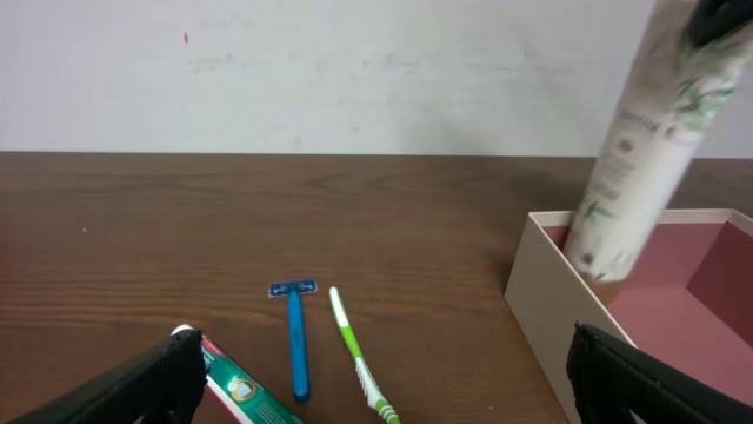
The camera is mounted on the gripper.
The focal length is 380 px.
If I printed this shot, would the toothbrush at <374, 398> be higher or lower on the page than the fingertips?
lower
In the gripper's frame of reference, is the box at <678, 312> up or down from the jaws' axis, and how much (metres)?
0.161 down
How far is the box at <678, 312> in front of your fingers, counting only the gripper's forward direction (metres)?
0.199
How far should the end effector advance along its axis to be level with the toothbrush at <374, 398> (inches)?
4.0
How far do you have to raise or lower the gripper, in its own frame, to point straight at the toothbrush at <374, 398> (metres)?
0.148 down
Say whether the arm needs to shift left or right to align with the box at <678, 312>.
right
